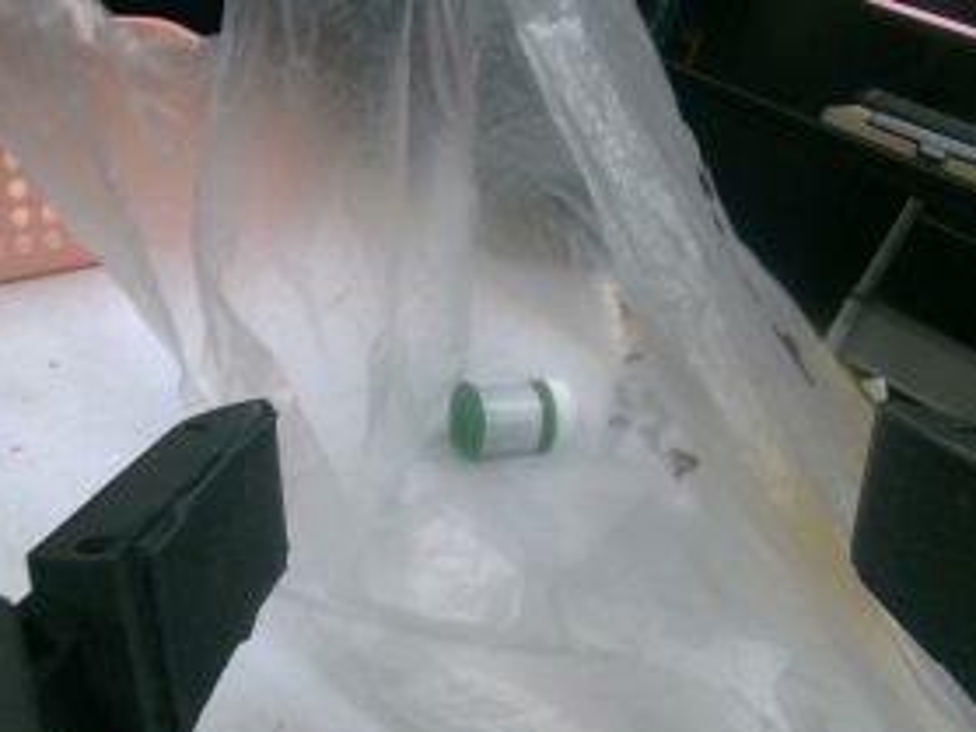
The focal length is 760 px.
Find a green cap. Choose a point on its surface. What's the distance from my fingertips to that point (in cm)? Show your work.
Where the fingertips would meet: at (569, 464), depth ≈ 11.2 cm
Green cap: at (512, 418), depth ≈ 37.2 cm
Forward = object depth - fingertip depth = 37.2 - 11.2 = 26.0 cm
Right of the fingertips ≈ -0.7 cm
Down from the fingertips ≈ -0.7 cm
Straight-line distance = √(forward² + right² + down²) = √(26.0² + (-0.7)² + (-0.7)²) = 26.0 cm
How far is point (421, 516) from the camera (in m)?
0.34
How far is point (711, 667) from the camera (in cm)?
31.1
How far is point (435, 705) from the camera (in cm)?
27.1
